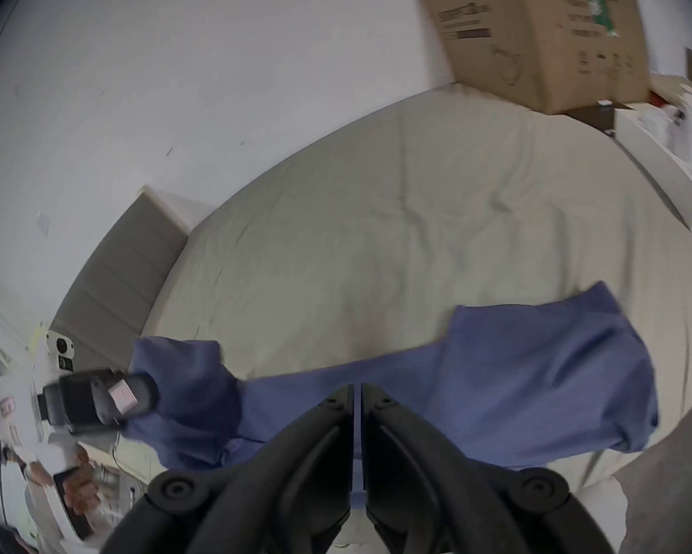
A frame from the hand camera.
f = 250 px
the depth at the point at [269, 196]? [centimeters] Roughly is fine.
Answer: 80
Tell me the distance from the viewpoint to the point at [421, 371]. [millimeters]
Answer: 229
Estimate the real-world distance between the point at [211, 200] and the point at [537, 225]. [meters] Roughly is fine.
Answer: 1.35
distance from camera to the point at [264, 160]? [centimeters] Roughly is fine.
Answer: 105
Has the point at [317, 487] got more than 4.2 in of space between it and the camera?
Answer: No.
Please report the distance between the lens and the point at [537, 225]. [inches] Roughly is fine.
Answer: 10
